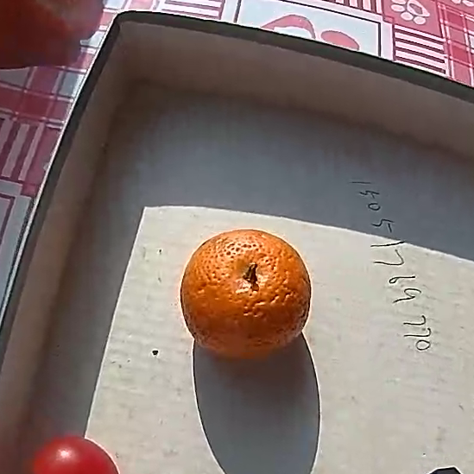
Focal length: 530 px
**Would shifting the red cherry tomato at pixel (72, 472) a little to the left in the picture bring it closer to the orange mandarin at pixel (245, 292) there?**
no

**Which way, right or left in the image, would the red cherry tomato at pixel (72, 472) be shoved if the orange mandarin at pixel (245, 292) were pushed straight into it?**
left

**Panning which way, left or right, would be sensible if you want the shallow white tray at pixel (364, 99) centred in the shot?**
right

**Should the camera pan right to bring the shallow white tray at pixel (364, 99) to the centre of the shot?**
yes

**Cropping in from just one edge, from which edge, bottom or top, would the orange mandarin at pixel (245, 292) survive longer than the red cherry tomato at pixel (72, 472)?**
bottom

